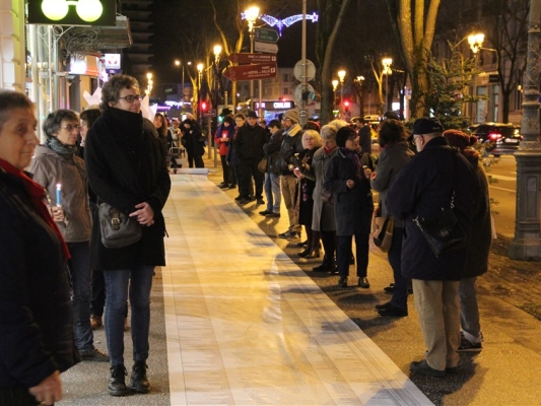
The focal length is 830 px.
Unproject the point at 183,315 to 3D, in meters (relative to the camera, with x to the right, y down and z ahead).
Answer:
(-0.85, 1.09, 8.13)

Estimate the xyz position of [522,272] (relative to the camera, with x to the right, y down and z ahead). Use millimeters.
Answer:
(3194, 882, 10545)

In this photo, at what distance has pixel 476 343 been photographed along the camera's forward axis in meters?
6.89

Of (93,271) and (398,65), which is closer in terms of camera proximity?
(93,271)

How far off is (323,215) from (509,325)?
3.02 metres

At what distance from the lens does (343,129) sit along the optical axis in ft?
30.9

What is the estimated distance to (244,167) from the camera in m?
18.6

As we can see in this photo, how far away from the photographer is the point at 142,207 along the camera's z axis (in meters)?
5.46

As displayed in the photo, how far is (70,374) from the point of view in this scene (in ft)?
20.4

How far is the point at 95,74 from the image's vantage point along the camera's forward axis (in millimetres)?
25780

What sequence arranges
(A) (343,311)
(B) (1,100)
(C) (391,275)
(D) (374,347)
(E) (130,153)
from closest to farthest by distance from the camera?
(B) (1,100) → (E) (130,153) → (D) (374,347) → (A) (343,311) → (C) (391,275)

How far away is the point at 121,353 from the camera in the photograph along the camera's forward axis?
18.6 feet

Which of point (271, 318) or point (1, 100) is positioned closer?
point (1, 100)

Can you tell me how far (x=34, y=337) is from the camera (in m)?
2.92

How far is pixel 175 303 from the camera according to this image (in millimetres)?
8599

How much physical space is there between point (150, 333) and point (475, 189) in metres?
3.17

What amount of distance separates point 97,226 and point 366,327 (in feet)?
9.96

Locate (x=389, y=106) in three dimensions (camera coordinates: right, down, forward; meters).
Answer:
(9.56, -7.80, 66.95)

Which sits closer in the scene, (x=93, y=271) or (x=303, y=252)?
(x=93, y=271)

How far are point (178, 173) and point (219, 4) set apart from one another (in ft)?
61.9

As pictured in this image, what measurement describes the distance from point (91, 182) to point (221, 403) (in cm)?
171

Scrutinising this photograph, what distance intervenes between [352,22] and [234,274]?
52766 millimetres

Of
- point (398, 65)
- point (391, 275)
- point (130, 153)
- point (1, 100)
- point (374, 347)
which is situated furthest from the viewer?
point (398, 65)
